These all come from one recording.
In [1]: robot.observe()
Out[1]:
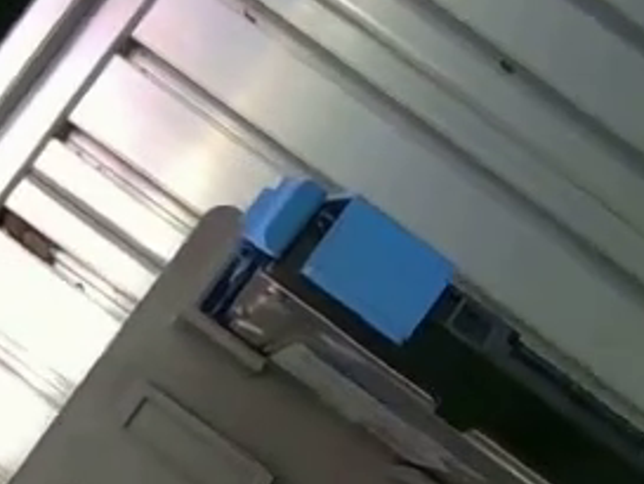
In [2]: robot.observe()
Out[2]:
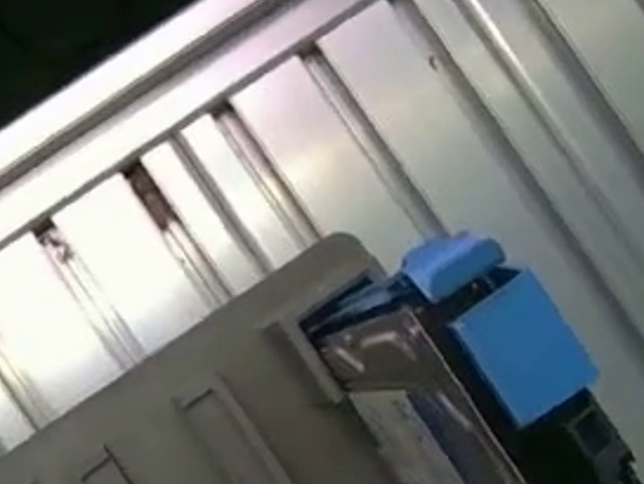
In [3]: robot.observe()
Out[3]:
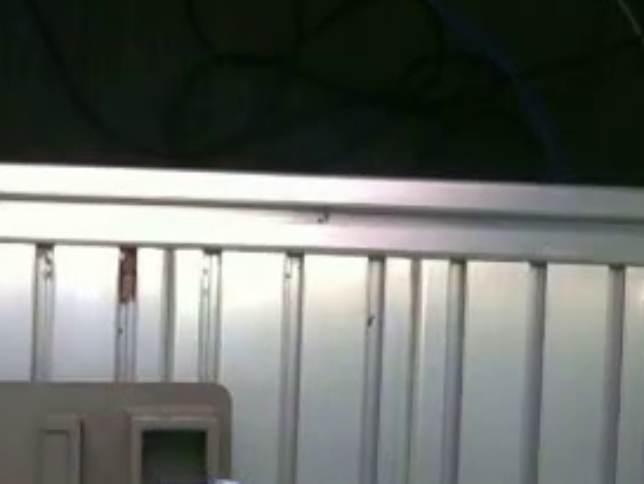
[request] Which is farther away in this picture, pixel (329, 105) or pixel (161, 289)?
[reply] pixel (329, 105)
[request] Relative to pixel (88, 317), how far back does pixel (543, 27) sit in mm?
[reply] 958
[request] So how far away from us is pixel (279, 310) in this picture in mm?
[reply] 453
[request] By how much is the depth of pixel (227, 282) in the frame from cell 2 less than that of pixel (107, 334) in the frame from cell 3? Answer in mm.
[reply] 87
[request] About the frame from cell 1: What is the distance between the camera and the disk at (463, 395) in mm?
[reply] 198
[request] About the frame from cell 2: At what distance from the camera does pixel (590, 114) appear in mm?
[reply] 382
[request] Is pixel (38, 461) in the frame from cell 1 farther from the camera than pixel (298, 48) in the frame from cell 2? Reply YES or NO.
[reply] NO.
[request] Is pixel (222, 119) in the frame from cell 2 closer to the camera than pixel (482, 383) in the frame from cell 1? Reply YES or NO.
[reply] NO.
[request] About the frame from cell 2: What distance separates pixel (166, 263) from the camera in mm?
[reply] 345
